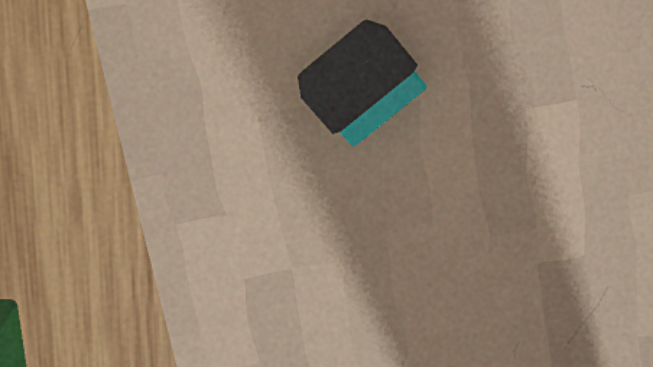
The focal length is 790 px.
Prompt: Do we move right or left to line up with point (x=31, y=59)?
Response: Left.

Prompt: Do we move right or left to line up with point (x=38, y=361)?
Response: Left.

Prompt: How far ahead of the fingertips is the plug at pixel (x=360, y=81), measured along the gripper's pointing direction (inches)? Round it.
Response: About 6 inches.

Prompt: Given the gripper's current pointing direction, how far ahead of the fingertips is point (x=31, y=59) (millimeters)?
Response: About 152 millimeters.

